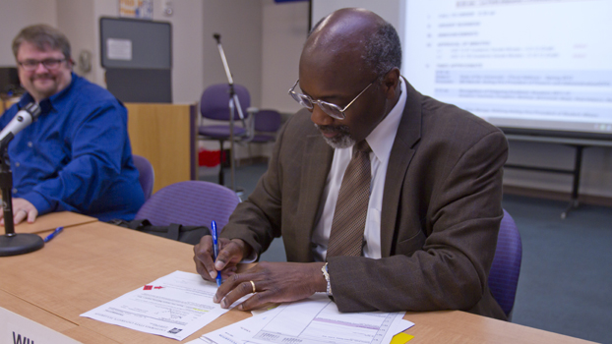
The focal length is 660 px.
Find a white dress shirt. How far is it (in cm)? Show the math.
Pixel: (377, 184)
Endpoints: (322, 260), (402, 82)
Apparent span = sqrt((402 - 322)^2 + (260 - 82)^2) = 195 px
Physical span ≈ 43.6 cm
Depth = focal length * physical span / apparent span = 660 * 43.6 / 195 = 147.6 cm
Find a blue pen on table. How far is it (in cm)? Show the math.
Pixel: (215, 250)
Endpoints: (213, 221), (219, 286)
Apparent span = sqrt((219 - 213)^2 + (286 - 221)^2) = 65 px
Physical span ≈ 13.8 cm
Depth = focal length * physical span / apparent span = 660 * 13.8 / 65 = 140.1 cm
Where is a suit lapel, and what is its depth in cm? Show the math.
Pixel: (398, 166)
Endpoints: (381, 255), (414, 89)
Apparent span = sqrt((414 - 381)^2 + (255 - 89)^2) = 169 px
Physical span ≈ 36.1 cm
Depth = focal length * physical span / apparent span = 660 * 36.1 / 169 = 141.0 cm
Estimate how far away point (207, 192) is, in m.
1.924
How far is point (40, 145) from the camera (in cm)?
210.1
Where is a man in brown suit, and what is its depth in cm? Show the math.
Pixel: (406, 189)
Endpoints: (344, 310), (392, 27)
Apparent span = sqrt((392 - 344)^2 + (310 - 27)^2) = 287 px
Physical span ≈ 59.6 cm
Depth = focal length * physical span / apparent span = 660 * 59.6 / 287 = 137.1 cm
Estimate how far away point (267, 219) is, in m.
1.671
